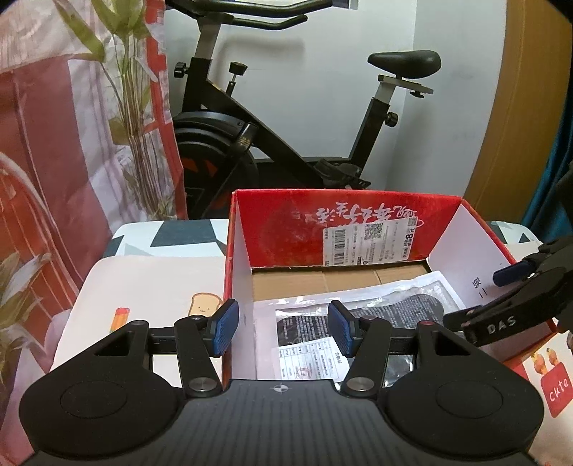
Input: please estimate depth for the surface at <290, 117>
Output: I'd say 1024 millimeters.
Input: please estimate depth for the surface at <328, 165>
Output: I'd say 693 millimeters.
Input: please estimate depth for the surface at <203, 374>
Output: I'd say 65 millimeters.
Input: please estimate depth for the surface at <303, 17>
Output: I'd say 689 millimeters.
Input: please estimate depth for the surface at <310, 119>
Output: I'd say 1034 millimeters.
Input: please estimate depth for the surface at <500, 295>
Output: I'd say 228 millimeters.
